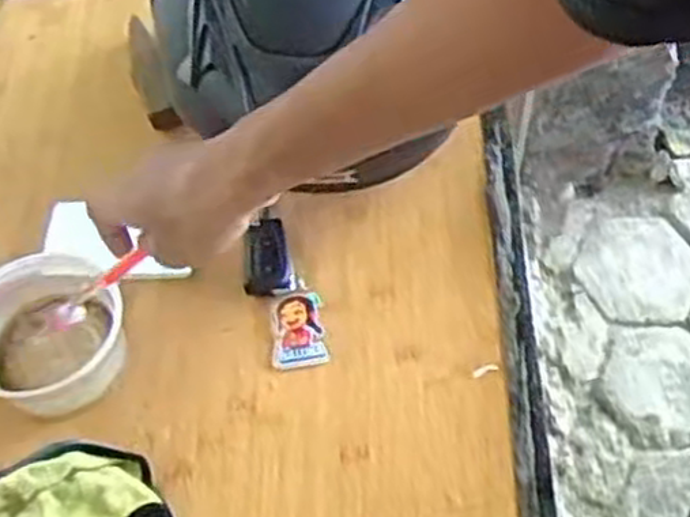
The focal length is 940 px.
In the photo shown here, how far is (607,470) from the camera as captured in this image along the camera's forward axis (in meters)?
1.351

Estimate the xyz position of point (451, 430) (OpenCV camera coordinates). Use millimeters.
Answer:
(74, 120, 658)

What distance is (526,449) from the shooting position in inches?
24.89

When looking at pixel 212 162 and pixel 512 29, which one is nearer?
pixel 512 29

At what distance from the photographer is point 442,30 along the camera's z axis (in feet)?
1.529

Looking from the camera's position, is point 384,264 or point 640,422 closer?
point 384,264

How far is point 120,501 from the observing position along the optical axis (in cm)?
64.3

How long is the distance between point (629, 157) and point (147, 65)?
3.273 feet

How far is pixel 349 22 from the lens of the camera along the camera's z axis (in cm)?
58.8

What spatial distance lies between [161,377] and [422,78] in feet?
1.137

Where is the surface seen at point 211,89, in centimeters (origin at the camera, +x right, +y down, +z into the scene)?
(-8.5, -10.9, 61.2)

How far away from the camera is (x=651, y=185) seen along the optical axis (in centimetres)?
158.1

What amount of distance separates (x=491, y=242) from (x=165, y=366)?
269mm

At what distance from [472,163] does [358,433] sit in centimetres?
24.3

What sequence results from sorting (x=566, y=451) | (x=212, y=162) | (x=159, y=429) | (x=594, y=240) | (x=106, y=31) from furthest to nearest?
1. (x=594, y=240)
2. (x=566, y=451)
3. (x=106, y=31)
4. (x=159, y=429)
5. (x=212, y=162)

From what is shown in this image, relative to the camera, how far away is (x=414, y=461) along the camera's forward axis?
0.650 metres

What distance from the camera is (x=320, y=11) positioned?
0.585 metres

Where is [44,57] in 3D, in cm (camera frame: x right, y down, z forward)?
(-27.5, -18.4, 88.4)

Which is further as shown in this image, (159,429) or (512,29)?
(159,429)

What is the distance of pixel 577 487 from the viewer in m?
1.348

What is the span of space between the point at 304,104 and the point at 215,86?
0.409 ft

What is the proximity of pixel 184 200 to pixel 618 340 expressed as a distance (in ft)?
3.417

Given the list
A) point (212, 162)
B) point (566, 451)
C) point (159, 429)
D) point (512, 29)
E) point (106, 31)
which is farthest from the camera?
point (566, 451)
